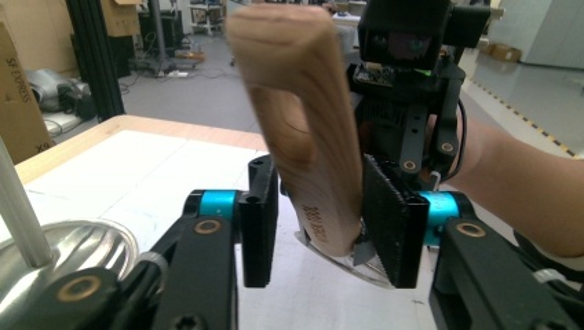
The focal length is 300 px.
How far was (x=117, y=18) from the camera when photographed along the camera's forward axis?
2829 millimetres

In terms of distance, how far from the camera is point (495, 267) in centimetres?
5.5

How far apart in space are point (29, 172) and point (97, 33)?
88.4 centimetres

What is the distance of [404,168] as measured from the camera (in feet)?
0.469

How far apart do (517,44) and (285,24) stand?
5.509 metres

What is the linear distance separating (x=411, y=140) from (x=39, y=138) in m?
1.972

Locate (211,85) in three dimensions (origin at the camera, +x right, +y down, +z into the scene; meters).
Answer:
(-0.768, -0.755, 2.882)

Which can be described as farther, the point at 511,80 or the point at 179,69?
the point at 511,80

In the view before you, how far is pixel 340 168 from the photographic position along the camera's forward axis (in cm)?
8.5

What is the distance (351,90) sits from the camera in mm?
187

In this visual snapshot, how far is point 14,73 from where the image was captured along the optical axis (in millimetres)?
1392

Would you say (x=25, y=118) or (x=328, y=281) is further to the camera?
(x=25, y=118)

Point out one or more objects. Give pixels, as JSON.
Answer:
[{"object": "handle", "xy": [303, 124]}]

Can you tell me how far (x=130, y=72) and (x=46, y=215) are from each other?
329.1 cm

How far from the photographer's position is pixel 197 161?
462mm

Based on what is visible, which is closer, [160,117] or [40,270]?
[40,270]

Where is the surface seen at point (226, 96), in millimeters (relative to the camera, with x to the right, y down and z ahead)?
(-565, -589, 2620)

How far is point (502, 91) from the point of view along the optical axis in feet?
10.557
